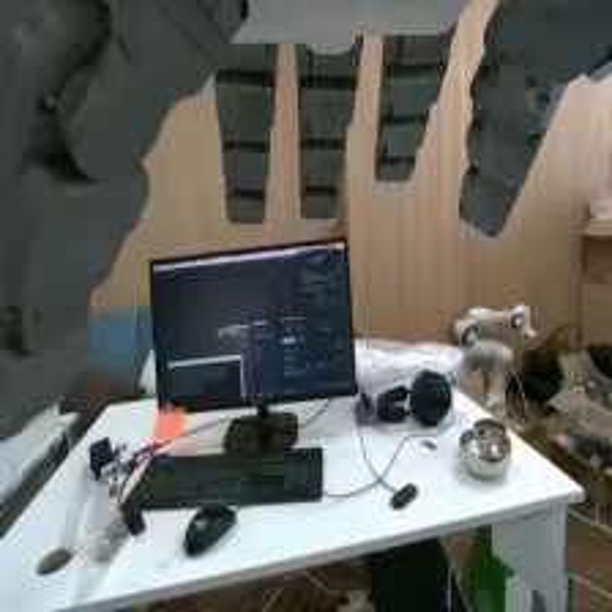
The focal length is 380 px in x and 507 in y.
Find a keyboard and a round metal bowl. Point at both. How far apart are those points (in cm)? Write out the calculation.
Keyboard: at (239, 479), depth: about 86.8 cm
Round metal bowl: at (484, 449), depth: about 83.1 cm
Gap in the image plane: about 55.9 cm
Depth gap = 86.8 - 83.1 = 3.7 cm
Distance = sqrt(gap in the image plane^2 + depth gap^2) = sqrt(55.9^2 + 3.7^2) = 56.0 cm
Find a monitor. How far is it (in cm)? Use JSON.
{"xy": [252, 329], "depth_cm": 101.9}
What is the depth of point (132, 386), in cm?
207.1
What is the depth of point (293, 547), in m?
0.694
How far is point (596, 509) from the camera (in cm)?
185.2
